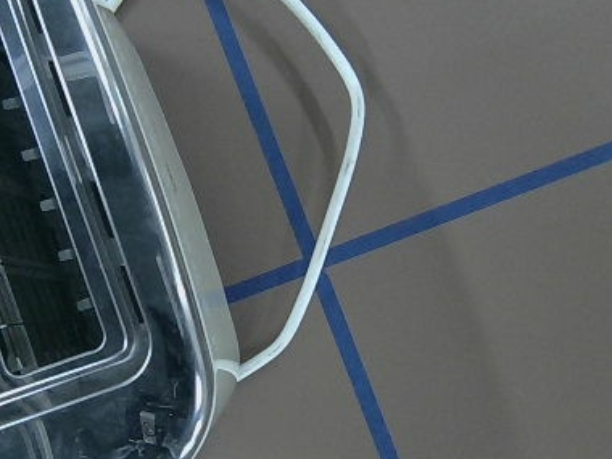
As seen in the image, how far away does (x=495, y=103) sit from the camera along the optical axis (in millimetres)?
445

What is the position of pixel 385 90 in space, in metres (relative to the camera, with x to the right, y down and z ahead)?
(0.045, -0.079, 0.445)

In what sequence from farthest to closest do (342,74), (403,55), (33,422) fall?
1. (403,55)
2. (342,74)
3. (33,422)

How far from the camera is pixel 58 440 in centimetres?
24.2

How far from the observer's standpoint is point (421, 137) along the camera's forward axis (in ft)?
1.45

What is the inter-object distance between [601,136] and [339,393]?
20.7 cm

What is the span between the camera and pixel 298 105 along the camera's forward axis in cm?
44.4

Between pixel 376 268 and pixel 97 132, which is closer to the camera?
pixel 97 132

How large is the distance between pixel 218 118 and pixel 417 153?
0.12 meters

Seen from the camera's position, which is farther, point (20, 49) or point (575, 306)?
point (575, 306)

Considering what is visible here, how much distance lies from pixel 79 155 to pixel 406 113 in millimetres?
235

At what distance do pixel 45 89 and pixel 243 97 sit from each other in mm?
196

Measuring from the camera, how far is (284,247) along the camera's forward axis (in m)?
0.43

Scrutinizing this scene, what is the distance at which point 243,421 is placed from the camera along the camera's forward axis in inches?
16.73

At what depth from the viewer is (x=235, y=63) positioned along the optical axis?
44.6 centimetres

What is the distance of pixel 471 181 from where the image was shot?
441 millimetres

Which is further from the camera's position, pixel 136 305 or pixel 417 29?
pixel 417 29

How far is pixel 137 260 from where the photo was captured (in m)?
0.25

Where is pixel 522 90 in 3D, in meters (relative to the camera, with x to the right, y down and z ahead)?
(0.122, -0.078, 0.446)

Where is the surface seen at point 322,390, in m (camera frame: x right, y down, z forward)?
(0.010, 0.093, 0.427)

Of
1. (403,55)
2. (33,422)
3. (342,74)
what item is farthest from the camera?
(403,55)

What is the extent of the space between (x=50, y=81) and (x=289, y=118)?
0.20m
